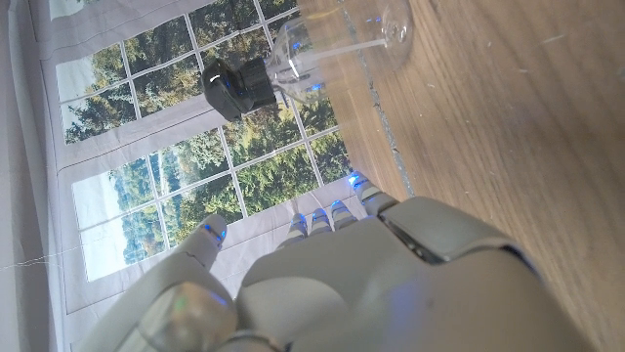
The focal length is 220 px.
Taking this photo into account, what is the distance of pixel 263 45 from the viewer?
59.7 centimetres

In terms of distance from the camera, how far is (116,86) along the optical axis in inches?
23.79

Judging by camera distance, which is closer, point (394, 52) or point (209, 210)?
point (394, 52)

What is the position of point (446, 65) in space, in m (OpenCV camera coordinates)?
(0.099, -0.076, 0.156)

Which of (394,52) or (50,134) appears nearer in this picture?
(394,52)

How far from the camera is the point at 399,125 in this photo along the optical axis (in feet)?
0.813

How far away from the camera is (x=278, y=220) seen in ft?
1.736

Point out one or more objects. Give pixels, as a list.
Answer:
- clear spray bottle (342, 34)

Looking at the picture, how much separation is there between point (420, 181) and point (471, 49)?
5.10 inches

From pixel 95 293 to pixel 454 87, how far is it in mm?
760

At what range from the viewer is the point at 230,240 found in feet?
1.718

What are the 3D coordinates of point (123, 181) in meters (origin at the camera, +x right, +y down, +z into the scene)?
(-0.469, 0.001, 0.557)

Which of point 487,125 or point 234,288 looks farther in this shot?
point 234,288

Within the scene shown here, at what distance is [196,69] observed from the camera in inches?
23.57

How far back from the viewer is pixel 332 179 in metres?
0.543

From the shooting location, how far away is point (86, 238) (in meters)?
0.533

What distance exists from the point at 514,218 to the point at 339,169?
1.355 ft

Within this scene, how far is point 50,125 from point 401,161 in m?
0.875
